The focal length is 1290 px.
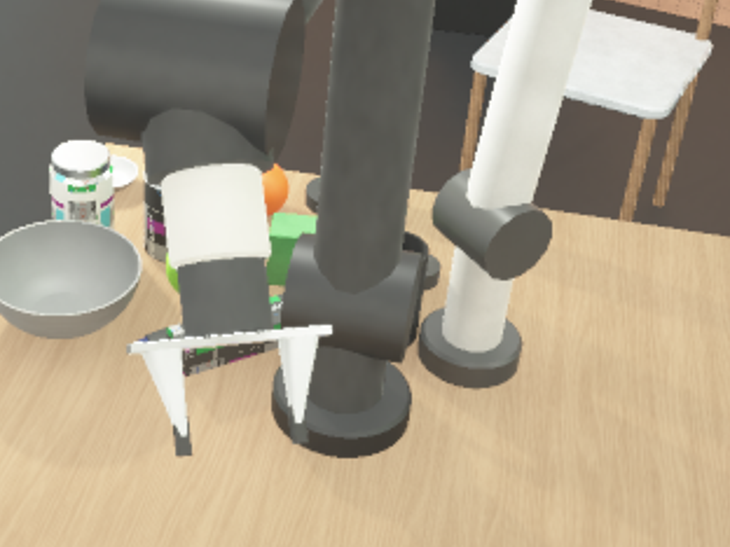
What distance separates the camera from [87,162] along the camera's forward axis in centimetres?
147.5

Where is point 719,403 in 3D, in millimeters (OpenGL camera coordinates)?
(359, -132, -1432)

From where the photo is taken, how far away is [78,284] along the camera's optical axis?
4.826ft

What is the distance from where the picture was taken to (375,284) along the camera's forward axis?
1.21 m

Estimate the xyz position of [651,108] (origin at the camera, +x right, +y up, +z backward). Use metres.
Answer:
(0.596, 0.352, -2.877)

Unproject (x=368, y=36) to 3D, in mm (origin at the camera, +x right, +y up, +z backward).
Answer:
(3, 194, -1066)

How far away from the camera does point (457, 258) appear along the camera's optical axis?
135.6cm

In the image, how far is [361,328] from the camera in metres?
1.22

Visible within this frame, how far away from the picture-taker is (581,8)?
3.927 feet

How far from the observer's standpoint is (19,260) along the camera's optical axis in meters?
1.45

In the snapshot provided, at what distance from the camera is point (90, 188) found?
1.48 meters

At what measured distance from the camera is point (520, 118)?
4.094 ft
